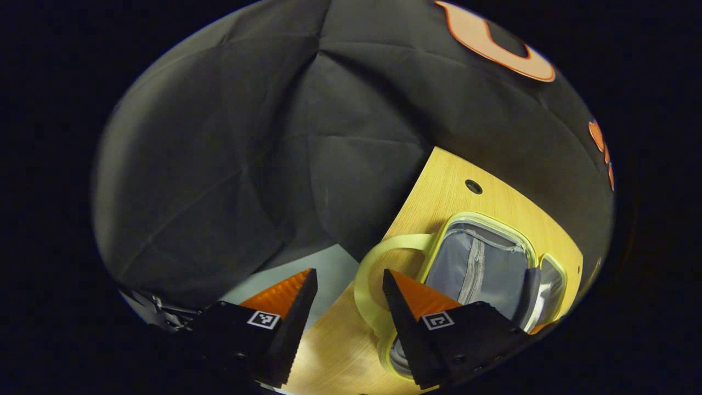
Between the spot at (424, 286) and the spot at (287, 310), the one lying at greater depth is the spot at (424, 286).
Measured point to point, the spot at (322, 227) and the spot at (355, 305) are 70.5 centimeters apart.
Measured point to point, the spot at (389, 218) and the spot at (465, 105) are 63.4 centimeters apart.
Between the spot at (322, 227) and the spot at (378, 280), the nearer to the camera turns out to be the spot at (378, 280).
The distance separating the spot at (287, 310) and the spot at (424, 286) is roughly 9.5 centimeters.
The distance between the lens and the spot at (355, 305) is 17.6 centimeters.
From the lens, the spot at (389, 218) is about 81.8 centimeters away.
